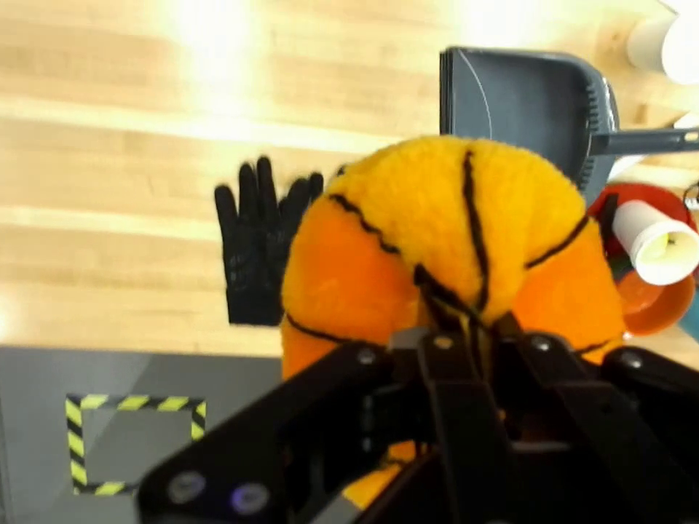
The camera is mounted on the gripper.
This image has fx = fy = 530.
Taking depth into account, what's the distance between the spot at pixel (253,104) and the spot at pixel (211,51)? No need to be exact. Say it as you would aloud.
seven centimetres
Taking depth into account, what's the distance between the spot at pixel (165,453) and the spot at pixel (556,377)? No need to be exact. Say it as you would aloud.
two hundred nine centimetres
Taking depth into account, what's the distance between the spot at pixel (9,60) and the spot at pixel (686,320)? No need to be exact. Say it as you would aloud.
ninety-two centimetres
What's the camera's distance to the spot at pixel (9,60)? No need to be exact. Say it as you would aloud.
fifty-nine centimetres
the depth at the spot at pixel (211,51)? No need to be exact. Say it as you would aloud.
sixty-one centimetres
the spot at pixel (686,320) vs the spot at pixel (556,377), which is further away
the spot at pixel (686,320)
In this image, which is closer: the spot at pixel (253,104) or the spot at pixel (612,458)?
the spot at pixel (612,458)
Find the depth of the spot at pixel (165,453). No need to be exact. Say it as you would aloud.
one hundred ninety-six centimetres
